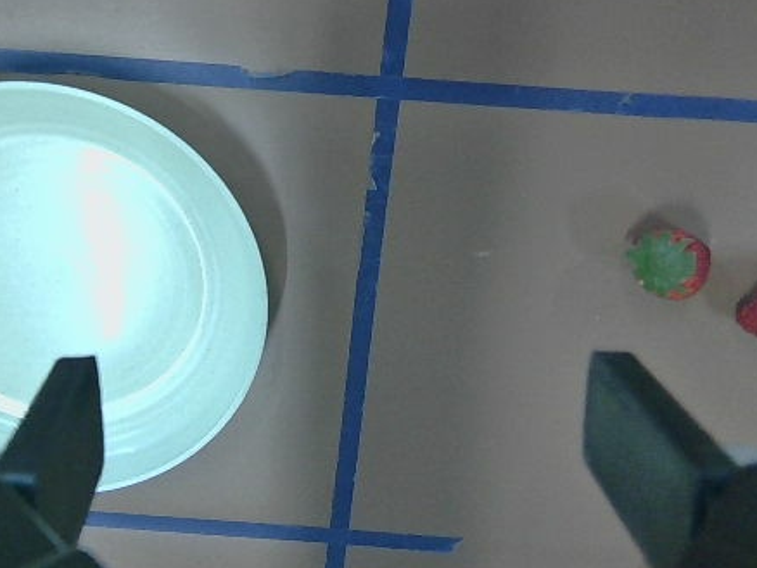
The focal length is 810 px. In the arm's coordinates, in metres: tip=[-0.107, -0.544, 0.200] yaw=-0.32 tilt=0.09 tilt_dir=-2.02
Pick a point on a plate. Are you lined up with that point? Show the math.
Plate: at (14, 227)
Going straight down, the gripper lands at: (324, 138)
Offset right in the picture ≈ -0.138 m
Offset up in the picture ≈ -0.037 m
Picture right, in the arm's axes = (cos(yaw), sin(yaw)) = (cos(-0.32), sin(-0.32)) = (0.949, -0.315)
Picture up, in the arm's axes = (-sin(yaw), cos(yaw)) = (0.315, 0.949)
Move = offset right × picture right + offset up × picture up = -0.138 × (0.949, -0.315) + (-0.037) × (0.315, 0.949) = (-0.143, 0.008) m
New position = tip + move = (-0.107, -0.544) + (-0.143, 0.008) = (-0.250, -0.536) m
Distance to move = √((-0.143)² + 0.008²) = 0.143 m
Lined up (within 0.02 m)? 0.143 ≥ 0.02, so no
